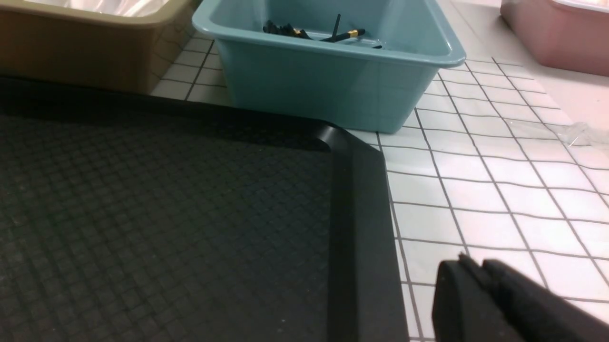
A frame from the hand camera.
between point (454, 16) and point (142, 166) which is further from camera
point (454, 16)
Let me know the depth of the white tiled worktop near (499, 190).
389 mm
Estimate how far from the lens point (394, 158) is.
405 mm
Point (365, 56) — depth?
352 mm
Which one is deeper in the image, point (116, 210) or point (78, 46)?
point (78, 46)
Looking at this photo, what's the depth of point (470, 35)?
719 mm
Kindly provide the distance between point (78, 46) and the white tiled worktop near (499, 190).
387 mm
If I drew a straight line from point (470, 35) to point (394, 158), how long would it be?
425 mm
